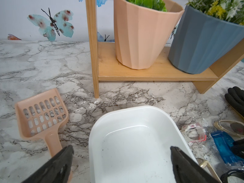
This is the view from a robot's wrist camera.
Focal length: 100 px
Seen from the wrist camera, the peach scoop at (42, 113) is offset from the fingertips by 18.3 centimeters to the left.
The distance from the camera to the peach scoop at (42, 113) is 24.0 centimeters.
